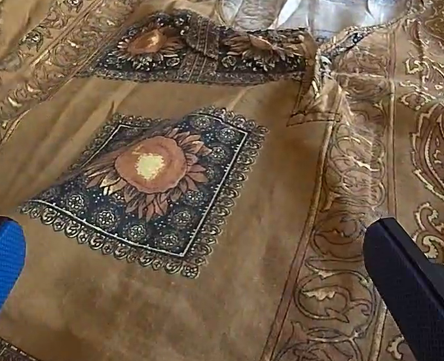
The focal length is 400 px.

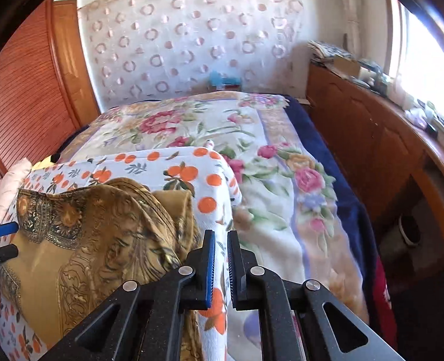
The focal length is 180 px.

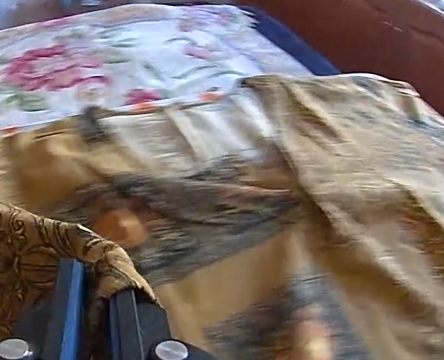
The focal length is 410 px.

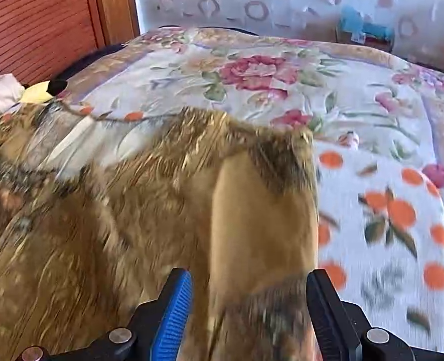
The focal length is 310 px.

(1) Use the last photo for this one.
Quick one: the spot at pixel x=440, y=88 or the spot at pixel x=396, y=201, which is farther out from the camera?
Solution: spot at pixel x=440, y=88
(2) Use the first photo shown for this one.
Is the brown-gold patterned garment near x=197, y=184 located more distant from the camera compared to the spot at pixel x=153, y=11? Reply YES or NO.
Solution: NO.
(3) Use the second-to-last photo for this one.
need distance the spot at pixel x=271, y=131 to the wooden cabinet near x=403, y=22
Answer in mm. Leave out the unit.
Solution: 1370
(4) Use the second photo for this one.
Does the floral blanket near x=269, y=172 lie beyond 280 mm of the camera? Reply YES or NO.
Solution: YES.
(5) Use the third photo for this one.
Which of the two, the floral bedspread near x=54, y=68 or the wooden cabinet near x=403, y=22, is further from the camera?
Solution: wooden cabinet
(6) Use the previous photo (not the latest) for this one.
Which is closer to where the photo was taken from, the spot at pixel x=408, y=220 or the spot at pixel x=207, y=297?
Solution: spot at pixel x=207, y=297
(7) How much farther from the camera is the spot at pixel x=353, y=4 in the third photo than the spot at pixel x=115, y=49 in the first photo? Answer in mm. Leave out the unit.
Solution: 1223
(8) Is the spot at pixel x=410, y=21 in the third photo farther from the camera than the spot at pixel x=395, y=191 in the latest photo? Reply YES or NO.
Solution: YES.
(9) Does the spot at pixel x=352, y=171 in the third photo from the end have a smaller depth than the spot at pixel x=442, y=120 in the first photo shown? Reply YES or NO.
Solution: NO.
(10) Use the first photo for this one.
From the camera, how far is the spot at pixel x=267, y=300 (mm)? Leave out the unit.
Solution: 191
